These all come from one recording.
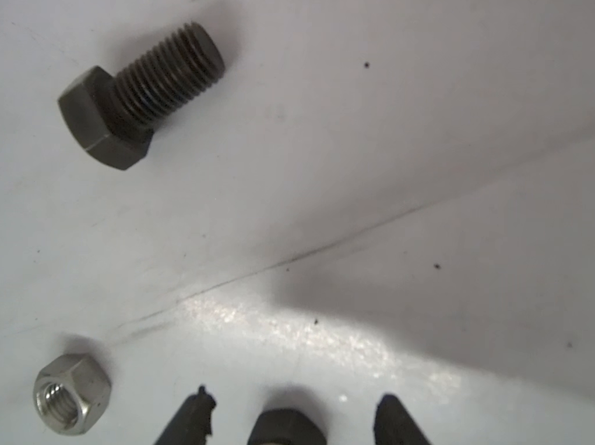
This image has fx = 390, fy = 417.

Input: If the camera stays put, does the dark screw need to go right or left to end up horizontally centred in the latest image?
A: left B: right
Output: B
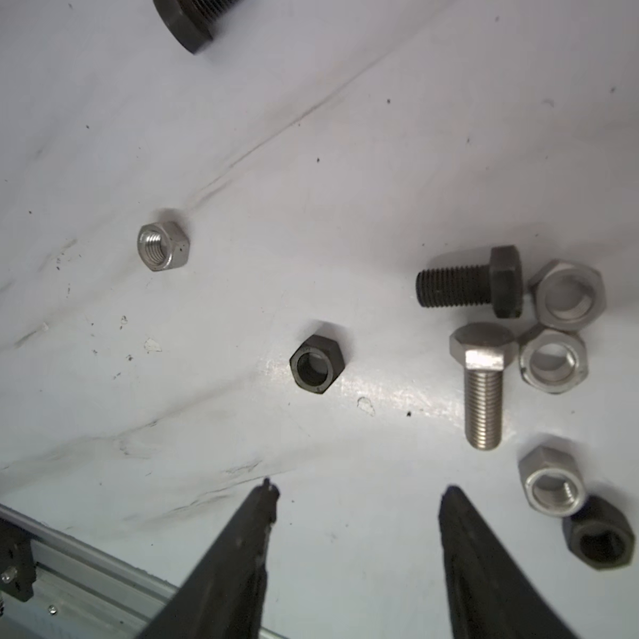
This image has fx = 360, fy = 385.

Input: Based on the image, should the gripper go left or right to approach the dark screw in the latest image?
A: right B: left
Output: A
